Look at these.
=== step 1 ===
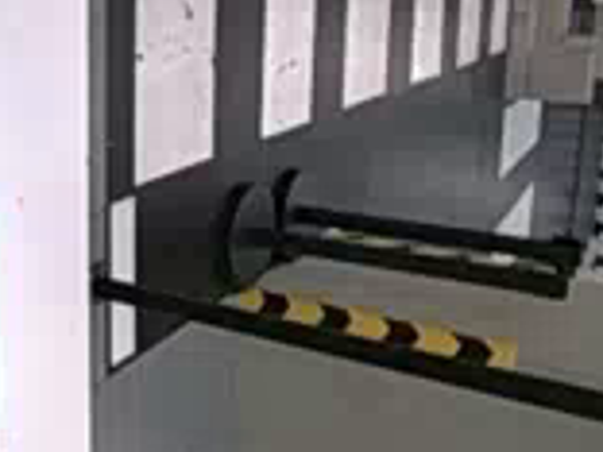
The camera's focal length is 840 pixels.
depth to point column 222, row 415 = 8.7 feet
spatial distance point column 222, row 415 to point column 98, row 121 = 3.9 feet
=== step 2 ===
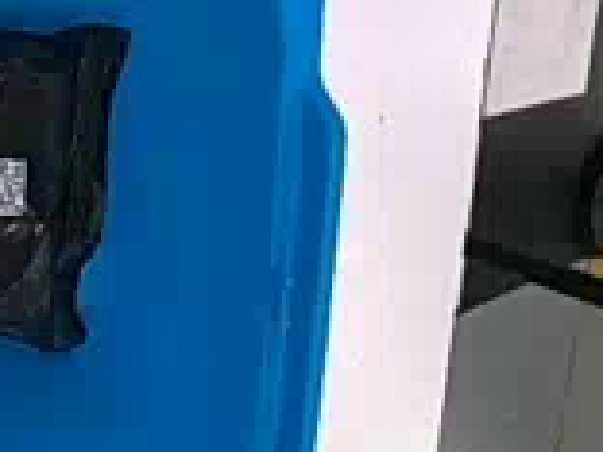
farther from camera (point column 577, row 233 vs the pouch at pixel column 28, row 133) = Point column 577, row 233
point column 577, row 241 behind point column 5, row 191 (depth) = 7.0 feet
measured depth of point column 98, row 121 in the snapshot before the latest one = 6.0 feet
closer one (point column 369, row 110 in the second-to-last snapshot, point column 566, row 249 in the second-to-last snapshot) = Point column 566, row 249 in the second-to-last snapshot
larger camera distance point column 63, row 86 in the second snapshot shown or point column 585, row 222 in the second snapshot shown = Point column 585, row 222 in the second snapshot shown
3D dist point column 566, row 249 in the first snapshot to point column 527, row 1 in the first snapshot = 14.5 feet
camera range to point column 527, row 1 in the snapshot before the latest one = 21.4 feet
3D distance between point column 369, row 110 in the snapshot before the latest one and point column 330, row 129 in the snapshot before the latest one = 1.5 feet
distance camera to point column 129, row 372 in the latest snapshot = 0.8 feet
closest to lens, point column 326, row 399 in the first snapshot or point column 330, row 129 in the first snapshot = Point column 326, row 399 in the first snapshot
